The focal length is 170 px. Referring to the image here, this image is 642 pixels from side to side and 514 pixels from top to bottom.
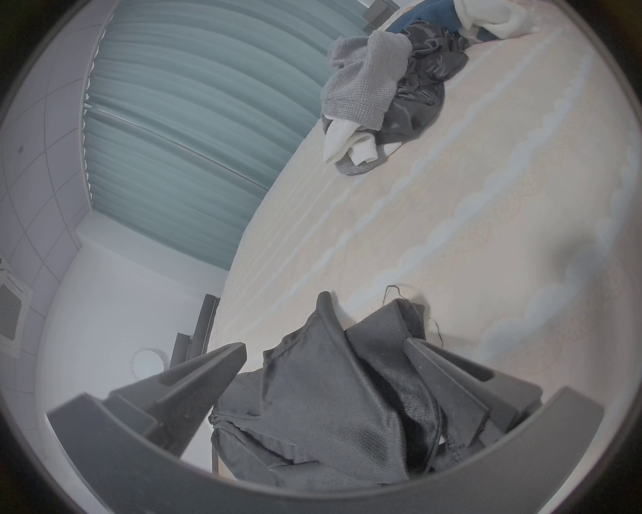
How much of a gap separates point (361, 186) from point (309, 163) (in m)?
0.37

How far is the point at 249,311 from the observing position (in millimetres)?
417

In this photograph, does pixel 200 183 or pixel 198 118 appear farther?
pixel 200 183

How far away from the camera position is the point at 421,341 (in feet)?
0.26

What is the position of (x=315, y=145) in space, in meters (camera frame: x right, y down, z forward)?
(-0.017, -0.412, 0.574)

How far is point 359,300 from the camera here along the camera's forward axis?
0.499 feet

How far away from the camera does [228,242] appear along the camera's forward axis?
2145mm

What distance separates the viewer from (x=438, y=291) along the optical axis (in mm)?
99

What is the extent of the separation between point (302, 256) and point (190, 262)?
2702 mm

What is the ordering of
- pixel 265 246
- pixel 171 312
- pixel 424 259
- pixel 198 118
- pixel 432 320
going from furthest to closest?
pixel 171 312 > pixel 198 118 > pixel 265 246 > pixel 424 259 > pixel 432 320

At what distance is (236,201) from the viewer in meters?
1.70

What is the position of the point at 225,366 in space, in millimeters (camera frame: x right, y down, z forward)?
(-46, 52, 68)

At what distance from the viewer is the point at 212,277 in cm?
237.1

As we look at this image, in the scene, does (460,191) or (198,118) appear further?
(198,118)

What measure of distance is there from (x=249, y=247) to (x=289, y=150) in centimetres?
101.5

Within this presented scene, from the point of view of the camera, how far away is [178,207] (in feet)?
5.46

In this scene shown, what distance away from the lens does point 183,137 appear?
1.13 m

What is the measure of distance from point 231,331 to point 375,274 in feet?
1.88

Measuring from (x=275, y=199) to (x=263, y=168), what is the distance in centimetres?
90.2

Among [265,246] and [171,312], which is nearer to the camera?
[265,246]

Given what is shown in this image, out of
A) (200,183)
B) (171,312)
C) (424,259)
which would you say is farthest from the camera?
(171,312)

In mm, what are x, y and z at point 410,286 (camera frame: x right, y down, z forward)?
(66, 21, 117)

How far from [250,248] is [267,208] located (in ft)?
0.74
